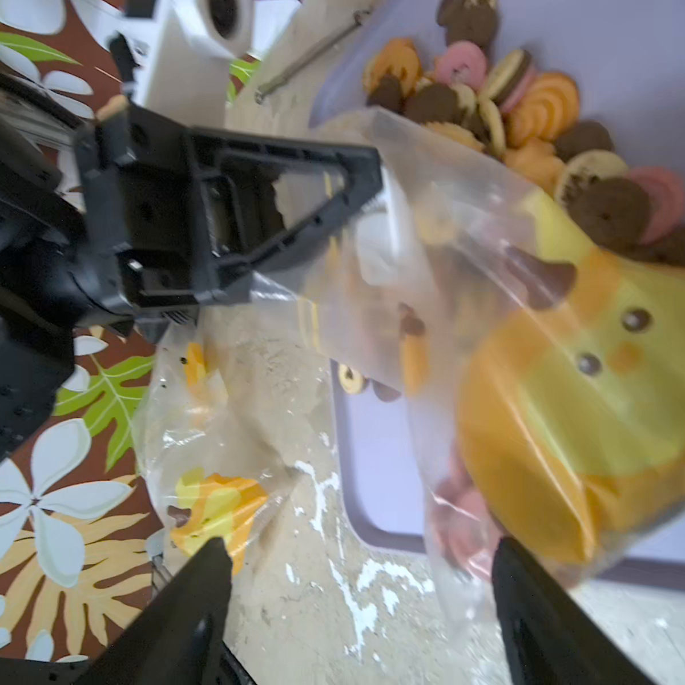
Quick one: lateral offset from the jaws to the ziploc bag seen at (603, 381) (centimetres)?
Maybe 7.5 centimetres right.

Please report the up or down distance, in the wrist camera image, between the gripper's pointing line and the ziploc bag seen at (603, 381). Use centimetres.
Shift 2.4 centimetres up to line up.

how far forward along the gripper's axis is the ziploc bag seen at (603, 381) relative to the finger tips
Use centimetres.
Estimated 4.0 centimetres.

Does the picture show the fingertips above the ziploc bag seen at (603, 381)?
No.

